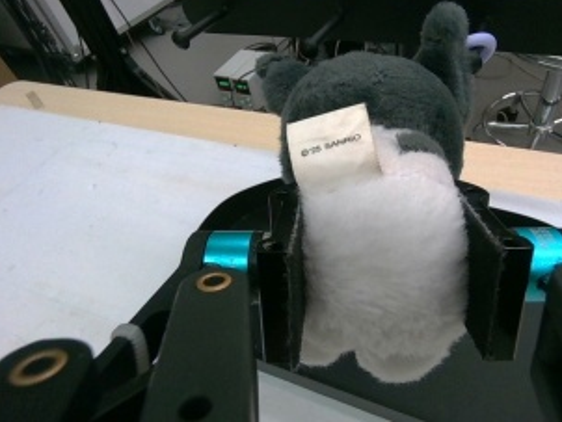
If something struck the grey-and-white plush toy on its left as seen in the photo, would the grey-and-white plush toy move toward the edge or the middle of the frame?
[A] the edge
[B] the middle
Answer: [A] the edge
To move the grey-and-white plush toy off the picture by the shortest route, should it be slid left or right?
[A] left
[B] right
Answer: [B] right
